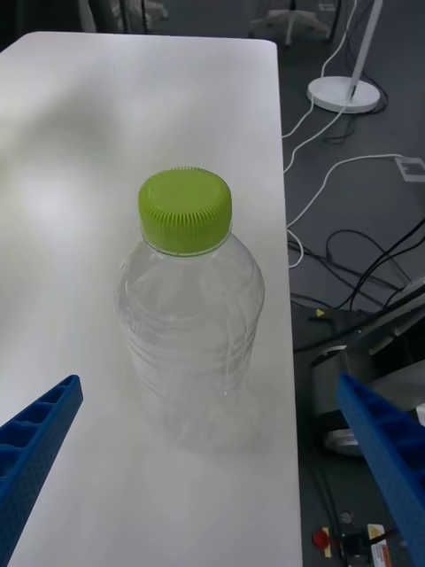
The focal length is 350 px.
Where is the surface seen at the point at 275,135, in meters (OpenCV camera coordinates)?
(0.100, -0.232, 0.535)

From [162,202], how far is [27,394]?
244 mm

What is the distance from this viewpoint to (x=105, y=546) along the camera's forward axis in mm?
216

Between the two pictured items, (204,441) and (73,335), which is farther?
(73,335)

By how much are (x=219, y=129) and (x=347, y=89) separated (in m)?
2.10

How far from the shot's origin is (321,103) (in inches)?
83.53

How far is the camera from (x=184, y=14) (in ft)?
11.31

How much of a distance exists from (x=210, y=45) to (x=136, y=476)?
86.6 cm

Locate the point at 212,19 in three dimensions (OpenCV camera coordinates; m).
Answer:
(0.019, -2.577, 3.335)

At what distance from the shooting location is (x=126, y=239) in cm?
39.0

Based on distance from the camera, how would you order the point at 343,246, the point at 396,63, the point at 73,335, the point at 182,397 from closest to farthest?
the point at 182,397, the point at 73,335, the point at 343,246, the point at 396,63

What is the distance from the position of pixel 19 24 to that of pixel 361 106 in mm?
1793

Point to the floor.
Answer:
(354, 239)

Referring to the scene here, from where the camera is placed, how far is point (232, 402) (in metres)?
0.27

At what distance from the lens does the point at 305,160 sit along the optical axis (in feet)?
5.88

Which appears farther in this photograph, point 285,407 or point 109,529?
point 285,407

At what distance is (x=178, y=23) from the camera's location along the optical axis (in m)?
3.28

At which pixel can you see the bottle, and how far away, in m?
(190, 328), 0.131 m

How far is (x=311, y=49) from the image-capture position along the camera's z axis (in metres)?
2.80
